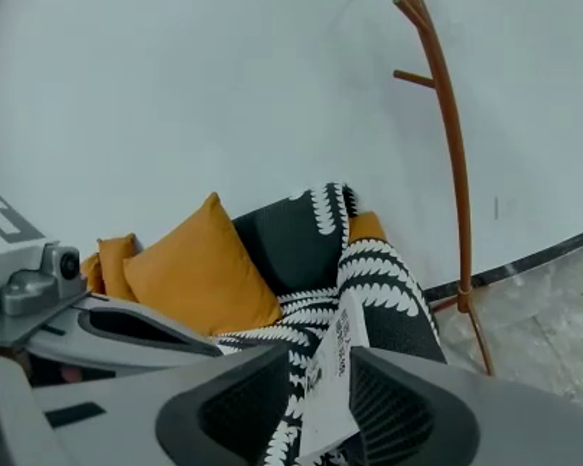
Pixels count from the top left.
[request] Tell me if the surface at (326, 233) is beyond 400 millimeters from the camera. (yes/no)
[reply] Yes.
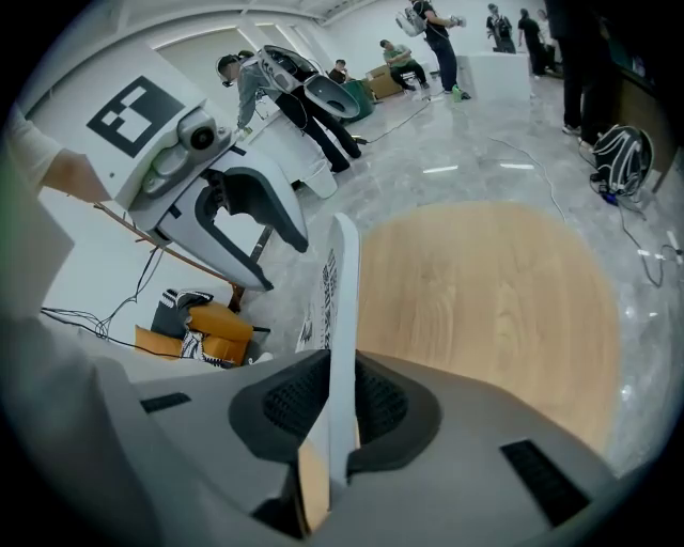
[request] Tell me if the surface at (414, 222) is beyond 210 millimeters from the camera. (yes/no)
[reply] Yes.
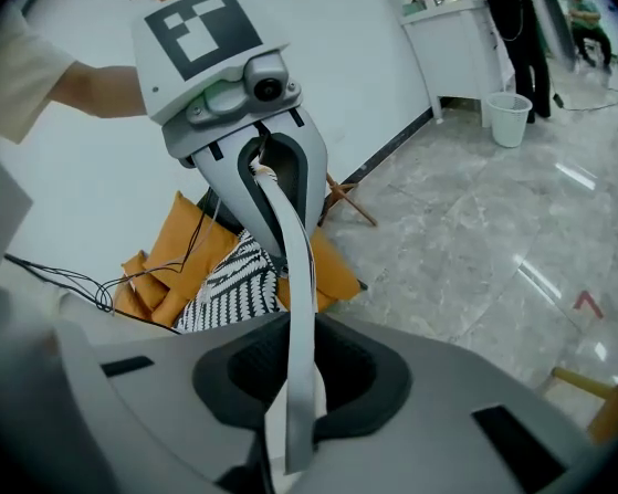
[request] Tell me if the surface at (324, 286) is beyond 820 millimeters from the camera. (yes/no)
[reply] No.
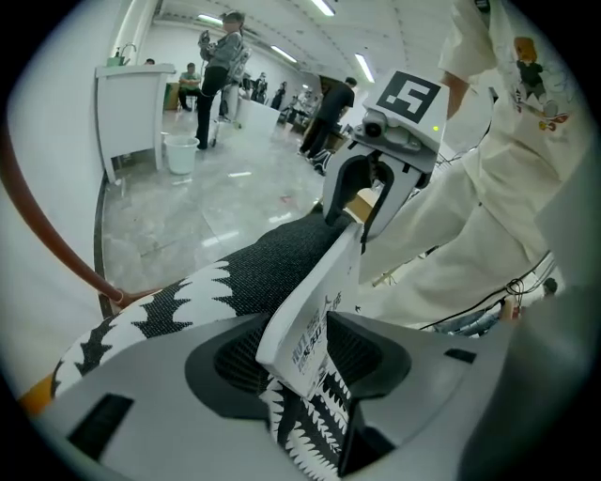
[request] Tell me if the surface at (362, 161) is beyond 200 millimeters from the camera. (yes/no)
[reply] No.
